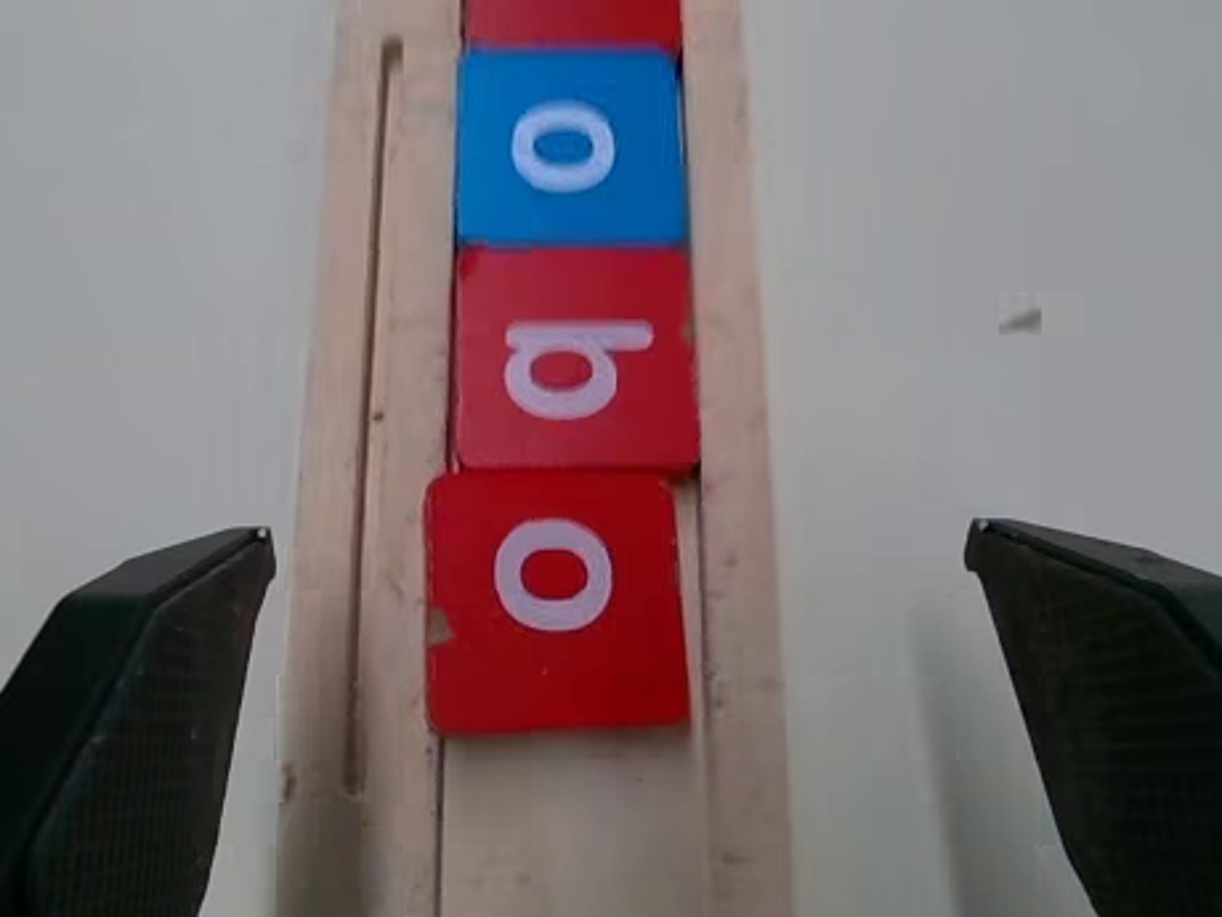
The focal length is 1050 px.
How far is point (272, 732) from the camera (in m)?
0.128
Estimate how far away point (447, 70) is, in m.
0.149
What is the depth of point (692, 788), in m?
0.121
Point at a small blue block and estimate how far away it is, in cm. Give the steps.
Pixel: (569, 155)
Opposite edges: (458, 148), (681, 148)
Size in pixels = 681 - 458 = 223 px
Real size ≈ 3.0 cm
Distance from the camera = focal length * real size / size in pixels = 1050 * 3.0 / 223 = 14.1 cm
